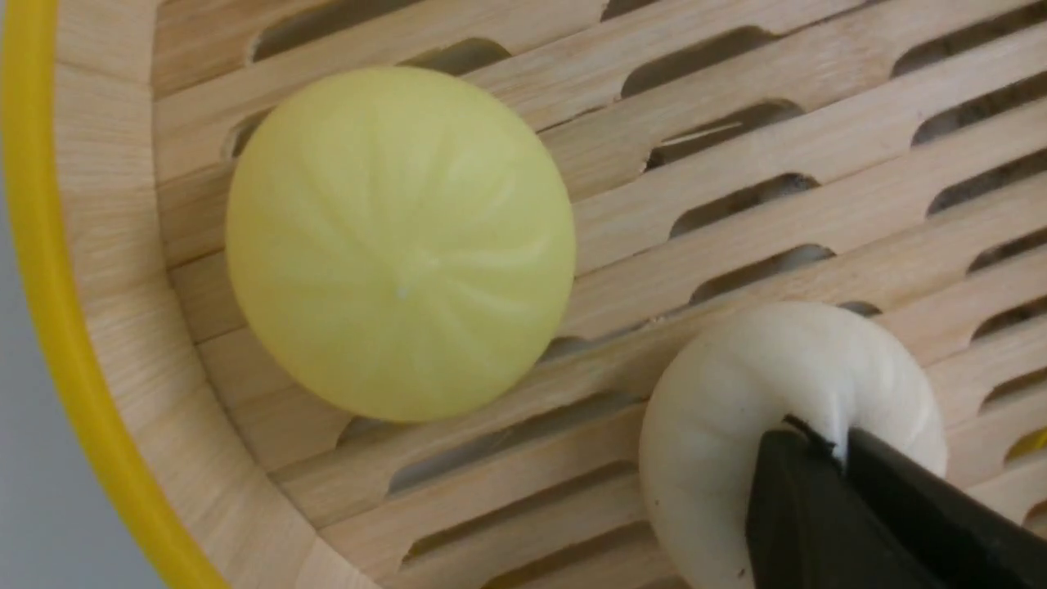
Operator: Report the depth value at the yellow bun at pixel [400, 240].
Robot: 0.100 meters
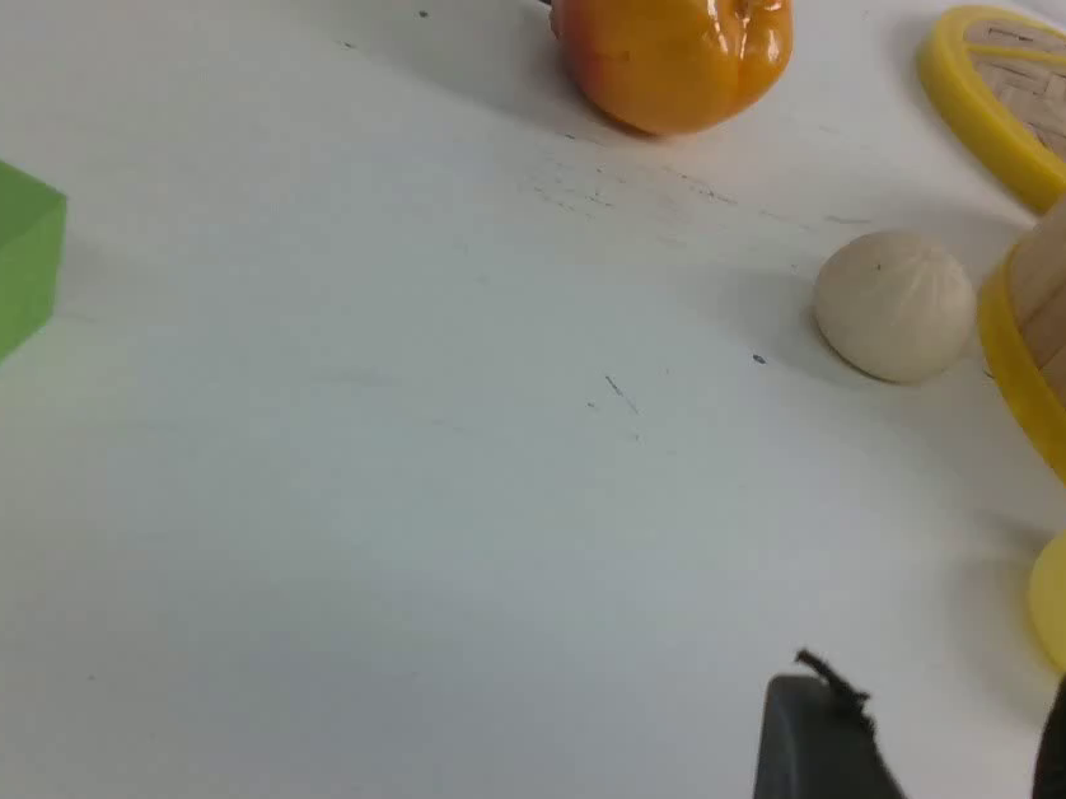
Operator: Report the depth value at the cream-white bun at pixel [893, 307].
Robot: 0.354 meters
